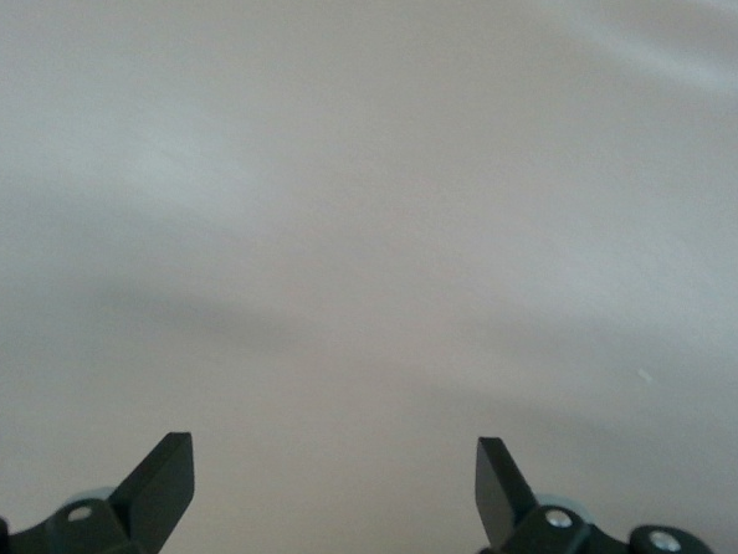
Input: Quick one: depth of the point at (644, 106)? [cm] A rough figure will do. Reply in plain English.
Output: 39 cm from the camera.
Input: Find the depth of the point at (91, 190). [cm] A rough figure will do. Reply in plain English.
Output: It's about 41 cm away.
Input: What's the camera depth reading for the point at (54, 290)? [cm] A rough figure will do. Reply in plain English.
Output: The camera is 41 cm from the point at (54, 290).
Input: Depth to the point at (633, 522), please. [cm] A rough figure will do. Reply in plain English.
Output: About 40 cm.
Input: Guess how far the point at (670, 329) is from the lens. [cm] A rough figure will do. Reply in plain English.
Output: Roughly 39 cm.
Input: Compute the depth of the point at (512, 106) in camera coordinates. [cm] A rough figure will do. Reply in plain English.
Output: About 39 cm from the camera.
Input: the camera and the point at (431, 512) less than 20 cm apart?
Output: no
